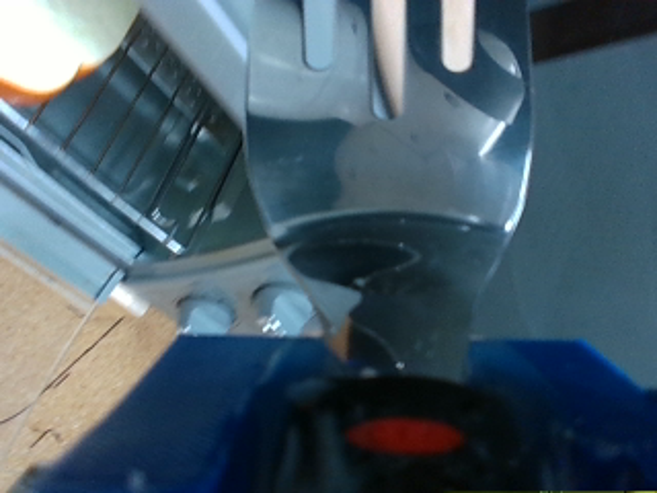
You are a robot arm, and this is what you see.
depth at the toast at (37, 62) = 26.9 centimeters.
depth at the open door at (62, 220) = 35.2 centimeters.
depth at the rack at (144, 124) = 39.9 centimeters.
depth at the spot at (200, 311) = 38.5 centimeters.
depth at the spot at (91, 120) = 37.0 centimeters.
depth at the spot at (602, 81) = 50.7 centimeters.
